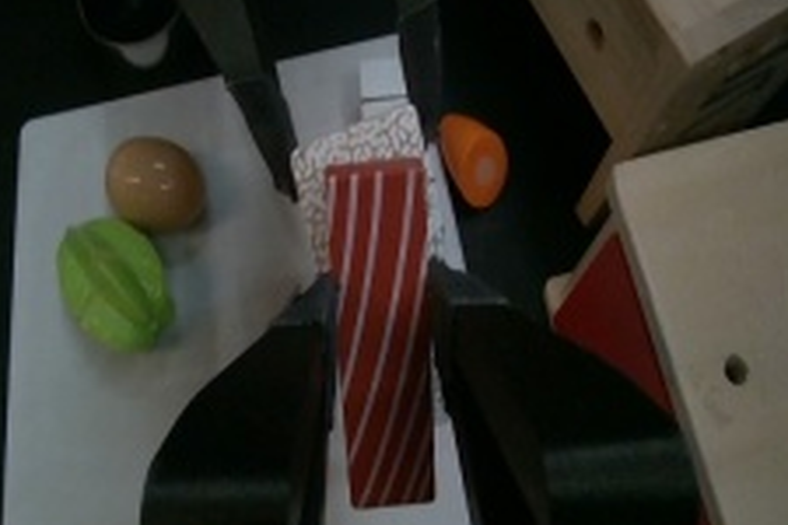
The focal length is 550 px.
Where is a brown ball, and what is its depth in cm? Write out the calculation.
Pixel: (152, 183)
Edges: (106, 183), (201, 183)
Span in pixels = 201 − 106 = 95 px
Actual span ≈ 5.4 cm
Distance from the camera = focal length × actual span ÷ span in pixels = 550 × 5.4 ÷ 95 = 31.3 cm
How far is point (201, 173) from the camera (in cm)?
35.6
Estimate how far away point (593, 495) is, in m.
0.07
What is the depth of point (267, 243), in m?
0.34
